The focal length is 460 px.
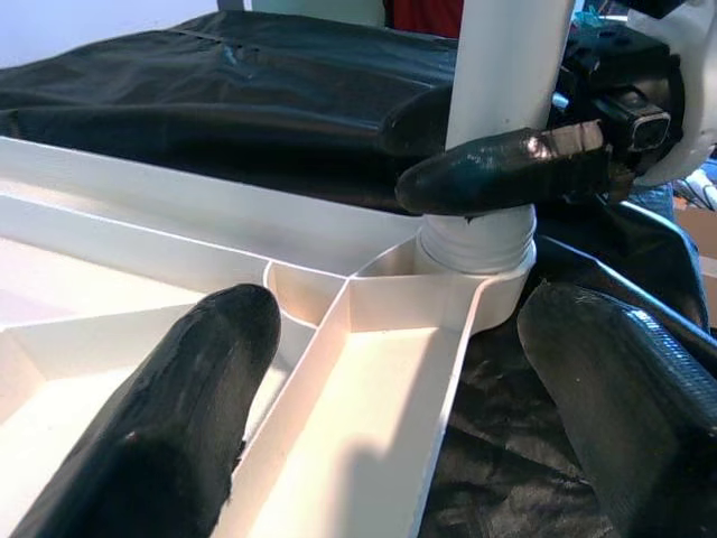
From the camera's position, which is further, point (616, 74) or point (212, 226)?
point (212, 226)

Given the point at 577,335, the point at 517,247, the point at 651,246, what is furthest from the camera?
the point at 651,246

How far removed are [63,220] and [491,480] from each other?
230 mm

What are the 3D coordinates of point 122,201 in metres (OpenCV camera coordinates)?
(-0.143, -0.041, 0.266)

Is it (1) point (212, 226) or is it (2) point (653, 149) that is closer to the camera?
(2) point (653, 149)

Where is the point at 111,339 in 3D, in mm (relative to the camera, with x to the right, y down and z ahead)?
(-100, 27, 177)

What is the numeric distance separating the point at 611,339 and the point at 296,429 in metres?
0.120

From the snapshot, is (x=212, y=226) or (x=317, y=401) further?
(x=212, y=226)

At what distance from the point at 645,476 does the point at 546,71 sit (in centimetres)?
13.1

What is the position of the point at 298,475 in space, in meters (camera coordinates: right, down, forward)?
(-0.022, 0.070, 0.154)

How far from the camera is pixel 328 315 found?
7.01 inches

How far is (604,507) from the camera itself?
0.073 meters

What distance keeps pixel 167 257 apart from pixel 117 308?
0.032 m

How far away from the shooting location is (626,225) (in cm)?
25.3

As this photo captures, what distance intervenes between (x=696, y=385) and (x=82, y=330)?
0.628 ft

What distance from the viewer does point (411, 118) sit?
219mm

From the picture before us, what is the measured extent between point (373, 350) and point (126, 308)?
116mm

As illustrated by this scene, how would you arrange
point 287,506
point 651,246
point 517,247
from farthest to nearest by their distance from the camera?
point 651,246, point 517,247, point 287,506

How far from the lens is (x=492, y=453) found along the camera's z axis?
164 mm

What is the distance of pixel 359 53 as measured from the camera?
468mm

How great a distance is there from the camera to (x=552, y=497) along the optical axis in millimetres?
152

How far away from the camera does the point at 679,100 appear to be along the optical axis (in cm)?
15.2

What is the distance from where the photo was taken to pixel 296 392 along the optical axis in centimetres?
16.0
